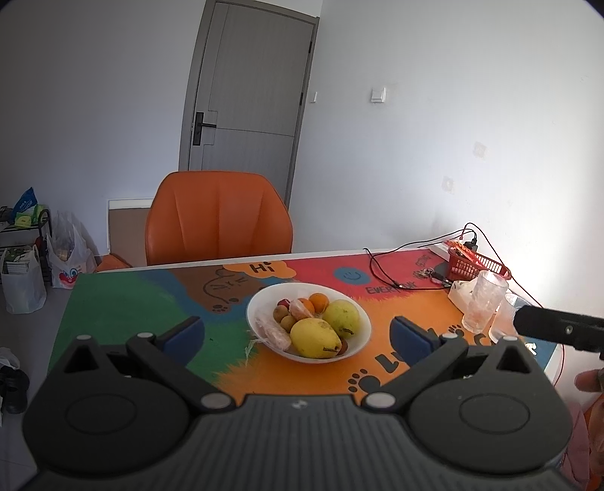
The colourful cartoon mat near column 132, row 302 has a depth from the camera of 440 millimeters.
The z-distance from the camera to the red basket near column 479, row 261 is 697 millimeters.
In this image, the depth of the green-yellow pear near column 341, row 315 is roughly 417 millimeters.
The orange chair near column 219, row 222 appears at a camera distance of 887 millimeters.
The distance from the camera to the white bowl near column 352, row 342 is 418 millimeters.
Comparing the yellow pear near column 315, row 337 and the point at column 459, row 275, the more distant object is the point at column 459, row 275.
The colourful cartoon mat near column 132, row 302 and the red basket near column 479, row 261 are 871 millimeters apart.
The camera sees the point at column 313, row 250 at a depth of 1934 millimeters.
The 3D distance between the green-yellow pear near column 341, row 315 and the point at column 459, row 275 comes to 513 millimeters.
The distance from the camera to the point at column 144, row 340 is 86 millimeters.
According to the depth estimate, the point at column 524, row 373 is 61 millimeters from the camera.
